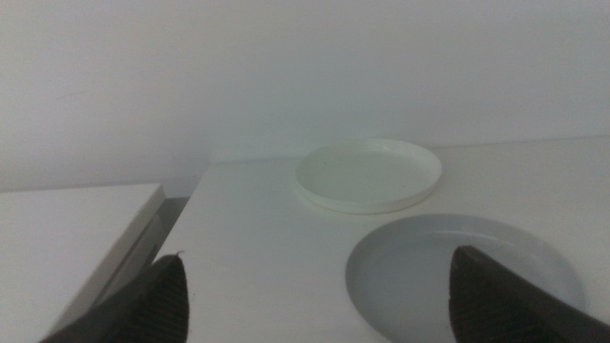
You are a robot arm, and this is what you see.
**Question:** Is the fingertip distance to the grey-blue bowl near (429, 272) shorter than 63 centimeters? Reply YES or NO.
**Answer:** YES.

